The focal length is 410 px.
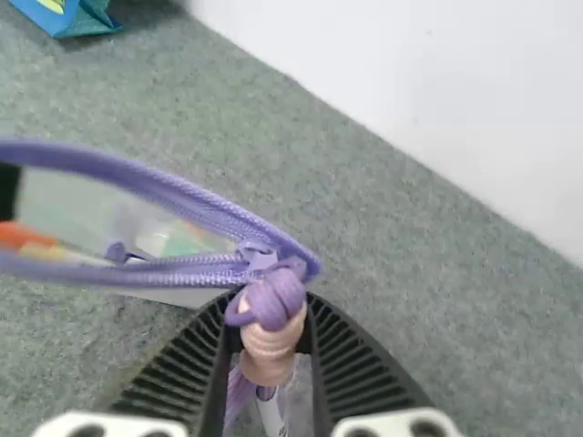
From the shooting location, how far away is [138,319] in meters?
0.306

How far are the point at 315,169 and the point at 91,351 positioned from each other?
25.6 centimetres

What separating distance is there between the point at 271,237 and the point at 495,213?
38.3 cm

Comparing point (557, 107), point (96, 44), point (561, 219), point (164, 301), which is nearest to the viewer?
point (164, 301)

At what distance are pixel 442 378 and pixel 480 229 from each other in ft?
0.545

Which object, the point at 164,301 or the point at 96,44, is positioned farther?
the point at 96,44

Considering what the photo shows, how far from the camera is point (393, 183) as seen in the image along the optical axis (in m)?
0.435

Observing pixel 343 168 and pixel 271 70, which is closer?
pixel 343 168

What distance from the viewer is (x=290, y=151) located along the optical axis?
1.414ft

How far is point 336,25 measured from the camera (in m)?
0.408

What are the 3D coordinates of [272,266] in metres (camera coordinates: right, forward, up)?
(-0.008, 0.118, -0.014)

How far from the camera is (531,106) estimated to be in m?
0.358

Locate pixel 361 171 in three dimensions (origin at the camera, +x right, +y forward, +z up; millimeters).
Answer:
(64, 435, 51)

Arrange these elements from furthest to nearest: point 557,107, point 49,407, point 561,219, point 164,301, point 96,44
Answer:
1. point 96,44
2. point 561,219
3. point 557,107
4. point 164,301
5. point 49,407

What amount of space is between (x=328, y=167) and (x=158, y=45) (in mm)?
250

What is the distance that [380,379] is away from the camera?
8.7 centimetres

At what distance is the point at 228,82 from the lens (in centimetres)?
47.1

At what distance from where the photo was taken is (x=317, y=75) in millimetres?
467

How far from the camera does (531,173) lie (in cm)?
39.7

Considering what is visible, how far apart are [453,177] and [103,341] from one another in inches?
14.64

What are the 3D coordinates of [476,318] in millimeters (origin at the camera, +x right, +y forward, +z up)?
(156, 364, -87)

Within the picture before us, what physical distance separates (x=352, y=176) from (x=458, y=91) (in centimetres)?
12.8

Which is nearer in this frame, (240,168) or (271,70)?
(240,168)
